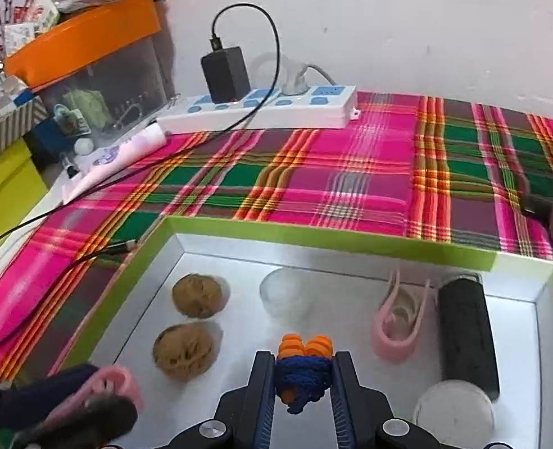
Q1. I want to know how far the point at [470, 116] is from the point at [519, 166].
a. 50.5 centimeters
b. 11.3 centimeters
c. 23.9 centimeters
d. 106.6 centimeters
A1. b

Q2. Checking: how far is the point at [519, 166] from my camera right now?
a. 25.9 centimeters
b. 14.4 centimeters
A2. a

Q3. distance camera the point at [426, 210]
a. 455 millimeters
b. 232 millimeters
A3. b

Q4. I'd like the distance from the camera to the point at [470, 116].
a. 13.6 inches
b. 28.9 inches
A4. a

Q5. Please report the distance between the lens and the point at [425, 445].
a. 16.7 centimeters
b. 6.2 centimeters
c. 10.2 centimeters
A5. b

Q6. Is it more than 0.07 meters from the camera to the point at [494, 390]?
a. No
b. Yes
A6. b

